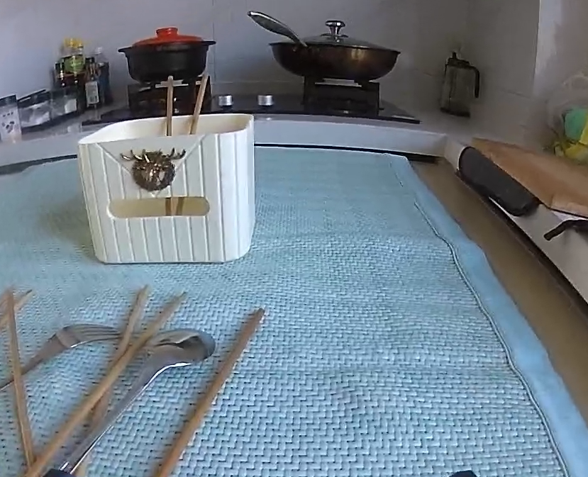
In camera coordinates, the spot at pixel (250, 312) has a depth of 0.34 metres.
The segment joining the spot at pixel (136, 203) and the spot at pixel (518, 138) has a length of 0.88 metres.
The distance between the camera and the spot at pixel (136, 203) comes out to 0.39 metres.
